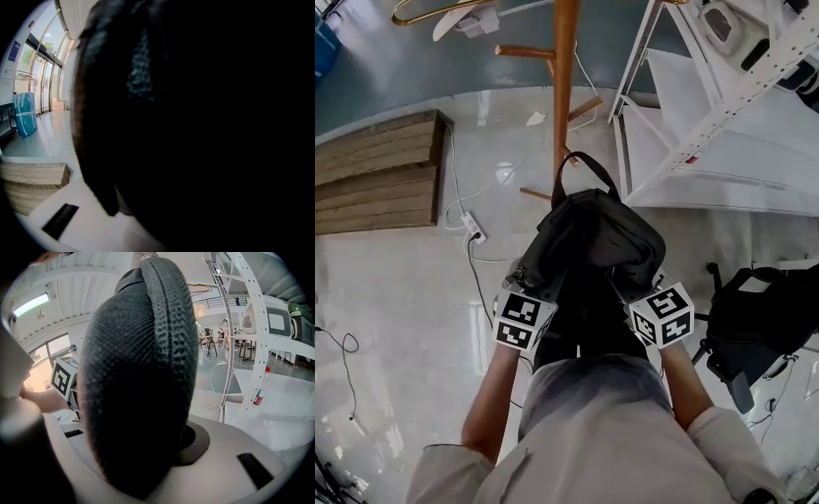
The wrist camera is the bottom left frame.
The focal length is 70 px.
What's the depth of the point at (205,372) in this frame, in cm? 146.0 cm
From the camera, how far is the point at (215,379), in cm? 114.4 cm
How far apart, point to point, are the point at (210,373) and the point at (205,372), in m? 0.109 m
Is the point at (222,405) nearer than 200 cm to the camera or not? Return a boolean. true
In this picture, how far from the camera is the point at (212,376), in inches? 49.2 in
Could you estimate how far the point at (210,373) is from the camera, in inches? 54.3 in
